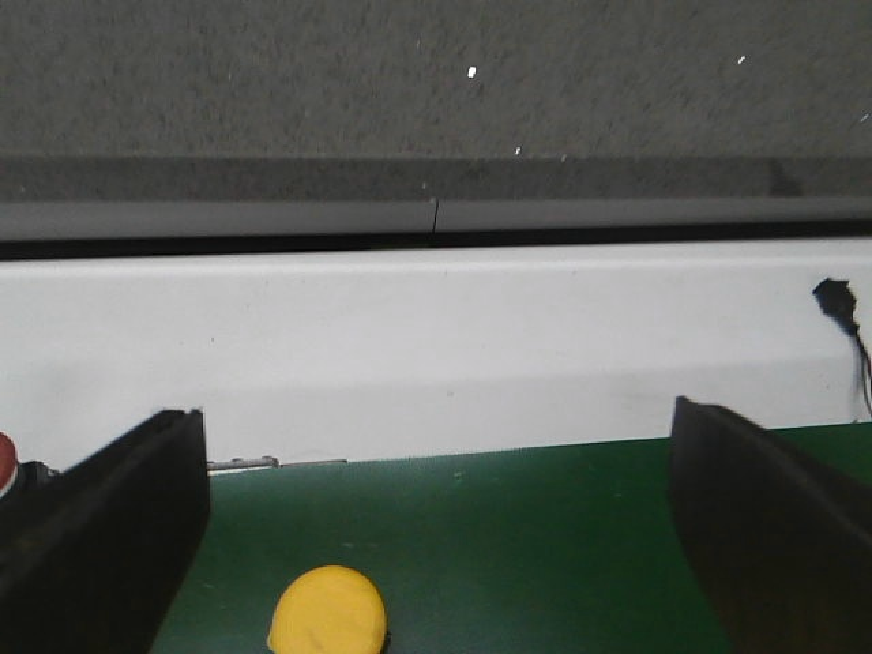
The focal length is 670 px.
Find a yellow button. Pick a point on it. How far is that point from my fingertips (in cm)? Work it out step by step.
Where the fingertips would meet: pixel (434, 490), depth: about 11.6 cm
Yellow button: pixel (331, 609), depth: about 26.5 cm
Ahead = object depth - fingertip depth = 26.5 - 11.6 = 14.9 cm
Right of the fingertips: about -4.1 cm
Down from the fingertips: about 8.8 cm
Distance = sqrt(ahead^2 + right^2 + down^2) = sqrt(14.9^2 + (-4.1)^2 + 8.8^2) = 17.8 cm
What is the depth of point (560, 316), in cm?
47.3
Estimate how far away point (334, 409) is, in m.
0.418
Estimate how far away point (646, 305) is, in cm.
48.4
